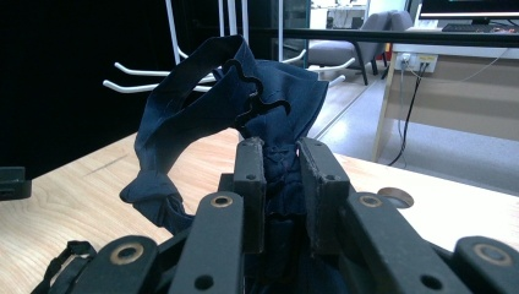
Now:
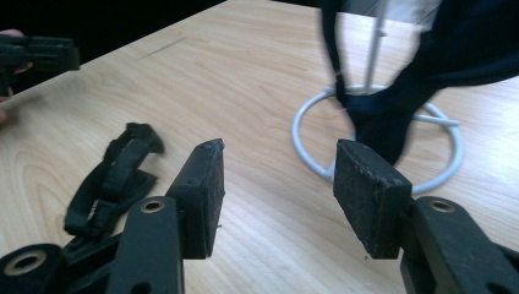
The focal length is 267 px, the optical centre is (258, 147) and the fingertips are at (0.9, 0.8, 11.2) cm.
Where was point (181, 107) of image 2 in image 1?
[118, 222]
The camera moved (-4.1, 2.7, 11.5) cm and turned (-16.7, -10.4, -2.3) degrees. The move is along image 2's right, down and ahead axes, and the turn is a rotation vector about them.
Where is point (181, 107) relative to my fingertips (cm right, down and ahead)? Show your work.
Same point in image 1: (118, 222)
Lens distortion: small
Corrected for the turn = (118, 222) rotated by (16.7, 10.4, 2.3) degrees = (178, 136)
Parallax in y = 136 − 107 = 29 px
Pixels from centre = 136 − 147 = -11 px
Depth = (focal length × move down − pixels from centre × move ahead) / parallax = (267 × 2.7 − (-11) × 11.5) / 29 = (720.9 − (-126.5)) / 29 = 847.4 / 29 = 29.2 cm
Right of the camera = (x − centre x) × depth / focal length = (181 − 258) × 29.2 / 267 = -8.4 cm
Down from the camera = (y − centre y) × depth / focal length = (107 − 147) × 29.2 / 267 = -4.4 cm
Offset = (right, down, depth) − fingertips = (-8.4, -4.4, 29.2) − (0.9, 0.8, 11.2) = (-9.3, -5.2, 18.0) cm
Between the fingers? no
